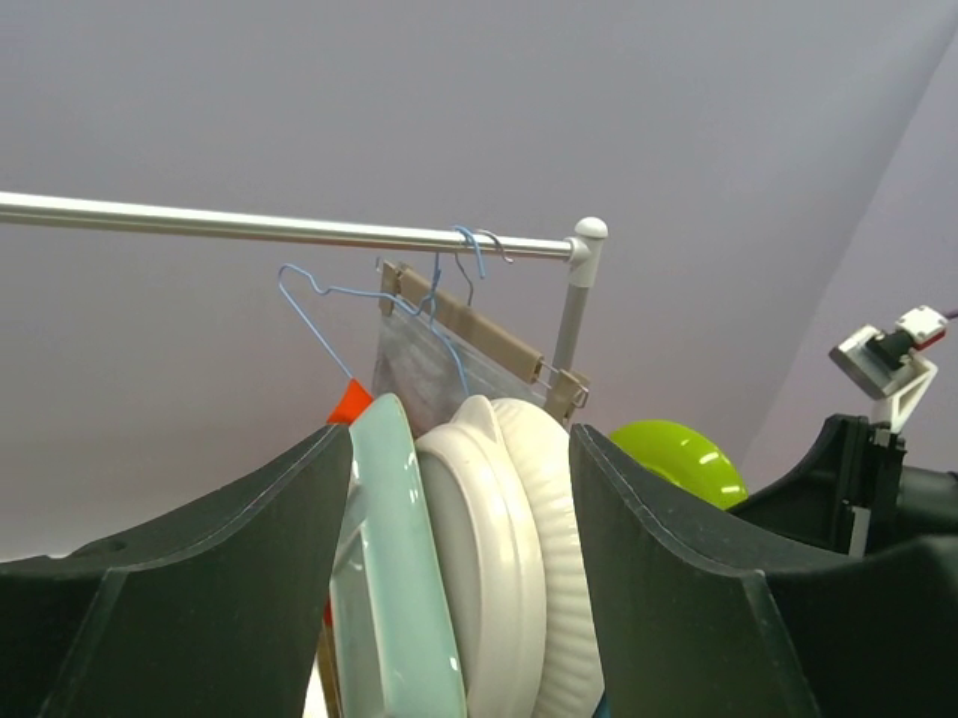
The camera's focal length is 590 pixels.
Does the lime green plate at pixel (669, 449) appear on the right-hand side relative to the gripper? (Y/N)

Y.

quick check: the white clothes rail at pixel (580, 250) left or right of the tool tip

Right, no doubt.

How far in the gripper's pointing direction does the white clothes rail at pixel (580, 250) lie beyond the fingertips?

That'd be 352 mm.

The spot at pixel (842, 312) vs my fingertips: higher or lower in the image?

The spot at pixel (842, 312) is higher in the image.

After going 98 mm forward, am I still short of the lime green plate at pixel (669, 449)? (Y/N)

Y.

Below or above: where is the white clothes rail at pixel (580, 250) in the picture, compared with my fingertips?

The white clothes rail at pixel (580, 250) appears above the fingertips in the picture.

